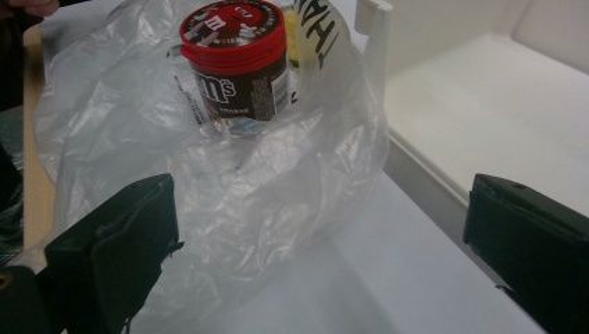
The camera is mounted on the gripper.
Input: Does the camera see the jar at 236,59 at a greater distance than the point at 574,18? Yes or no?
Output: No
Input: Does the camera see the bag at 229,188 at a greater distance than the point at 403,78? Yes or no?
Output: No
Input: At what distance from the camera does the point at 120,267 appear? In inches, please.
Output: 2.5 inches
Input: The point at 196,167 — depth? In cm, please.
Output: 16.6 centimetres
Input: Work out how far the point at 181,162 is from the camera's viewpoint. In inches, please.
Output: 6.4 inches
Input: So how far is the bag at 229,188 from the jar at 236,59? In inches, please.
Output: 2.8 inches
